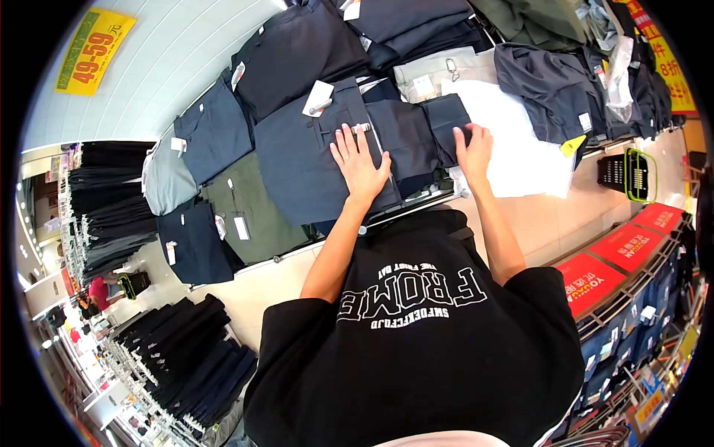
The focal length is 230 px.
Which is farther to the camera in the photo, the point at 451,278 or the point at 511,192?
the point at 511,192

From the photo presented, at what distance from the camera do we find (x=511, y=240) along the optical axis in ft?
1.254

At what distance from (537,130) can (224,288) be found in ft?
7.504

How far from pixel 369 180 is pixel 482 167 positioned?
243 mm

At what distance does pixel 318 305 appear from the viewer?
33.6 cm

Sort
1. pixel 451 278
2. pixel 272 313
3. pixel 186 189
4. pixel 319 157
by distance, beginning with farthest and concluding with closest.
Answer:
pixel 186 189 → pixel 319 157 → pixel 272 313 → pixel 451 278

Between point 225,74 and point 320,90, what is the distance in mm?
374

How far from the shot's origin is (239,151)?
589 millimetres

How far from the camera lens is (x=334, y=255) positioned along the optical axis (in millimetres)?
422

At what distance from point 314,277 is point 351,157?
0.256 meters

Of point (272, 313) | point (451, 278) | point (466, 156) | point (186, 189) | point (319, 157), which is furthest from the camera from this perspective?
point (186, 189)

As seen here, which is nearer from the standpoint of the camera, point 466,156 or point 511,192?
point 466,156

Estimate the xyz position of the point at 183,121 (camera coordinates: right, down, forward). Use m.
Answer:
(-0.660, -0.372, 0.564)

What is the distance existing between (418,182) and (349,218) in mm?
196

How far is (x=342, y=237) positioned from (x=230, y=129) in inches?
19.78

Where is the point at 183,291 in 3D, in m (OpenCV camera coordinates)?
(-2.032, 0.739, 1.864)

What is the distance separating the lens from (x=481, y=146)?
425 mm

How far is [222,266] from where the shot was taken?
692 millimetres

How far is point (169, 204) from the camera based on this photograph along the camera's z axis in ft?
2.100

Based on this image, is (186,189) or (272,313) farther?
(186,189)

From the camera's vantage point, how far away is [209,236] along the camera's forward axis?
632 millimetres

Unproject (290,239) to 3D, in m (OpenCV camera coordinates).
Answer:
(-0.219, 0.043, 0.645)

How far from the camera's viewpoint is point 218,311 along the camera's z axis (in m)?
1.636
